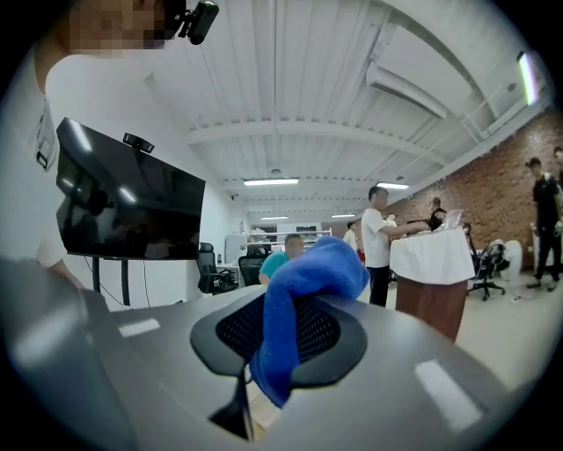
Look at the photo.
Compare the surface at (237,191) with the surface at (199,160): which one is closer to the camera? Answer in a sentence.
The surface at (237,191) and the surface at (199,160) differ in depth, and the closer of them is the surface at (199,160).
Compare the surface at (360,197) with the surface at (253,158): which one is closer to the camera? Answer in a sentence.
The surface at (360,197) and the surface at (253,158) differ in depth, and the closer of them is the surface at (253,158).
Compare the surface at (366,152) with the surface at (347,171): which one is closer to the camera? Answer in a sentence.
The surface at (366,152) and the surface at (347,171) differ in depth, and the closer of them is the surface at (366,152).
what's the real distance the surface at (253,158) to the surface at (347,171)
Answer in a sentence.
The surface at (347,171) lies at a distance from the surface at (253,158) of about 2.30 m.
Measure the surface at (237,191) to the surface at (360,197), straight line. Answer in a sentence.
The surface at (360,197) lies at a distance from the surface at (237,191) of about 4.47 m.
